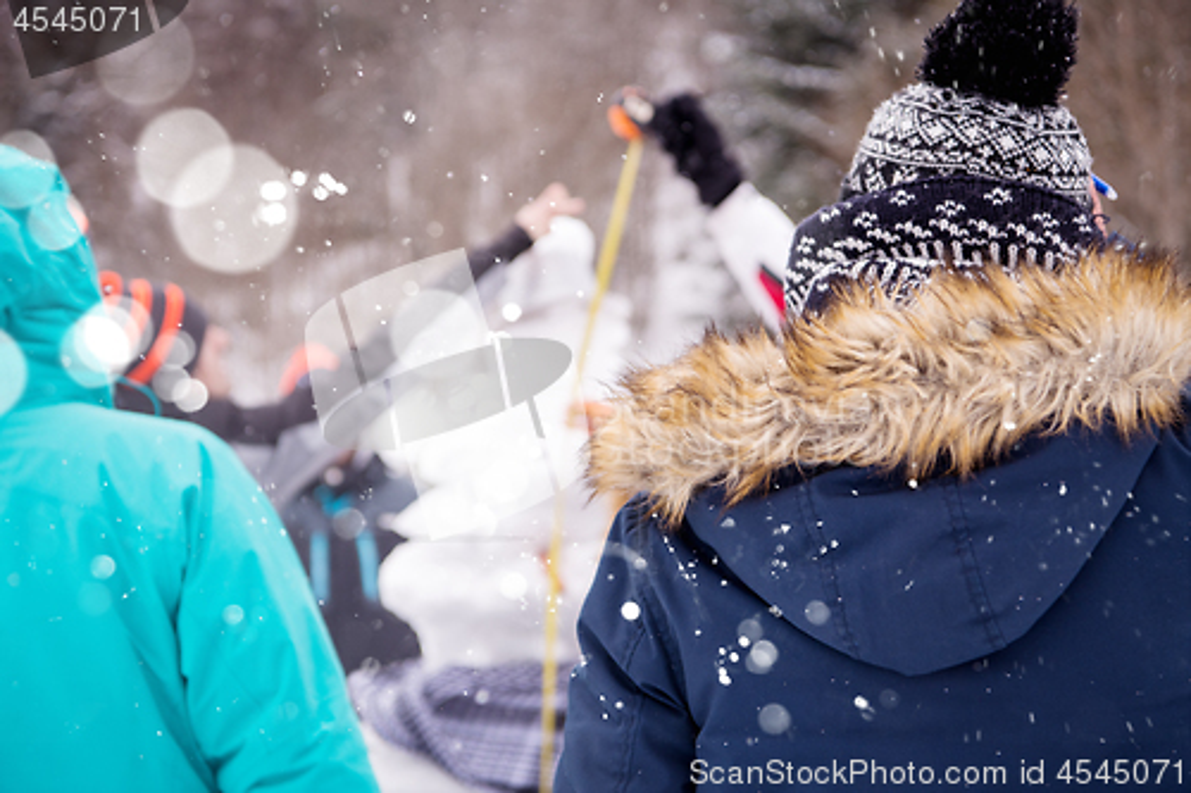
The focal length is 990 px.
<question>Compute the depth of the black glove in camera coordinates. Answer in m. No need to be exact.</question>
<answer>1.4</answer>
